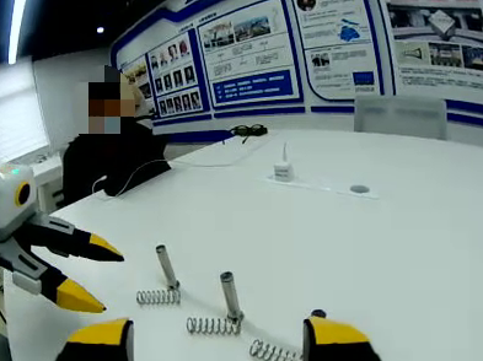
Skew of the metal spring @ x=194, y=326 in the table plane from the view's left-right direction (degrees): 4°
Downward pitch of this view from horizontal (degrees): 19°
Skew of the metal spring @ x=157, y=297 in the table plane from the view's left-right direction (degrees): 6°
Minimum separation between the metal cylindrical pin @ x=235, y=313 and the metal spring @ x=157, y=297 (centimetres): 7 centimetres
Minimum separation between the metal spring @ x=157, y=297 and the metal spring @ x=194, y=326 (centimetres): 4 centimetres
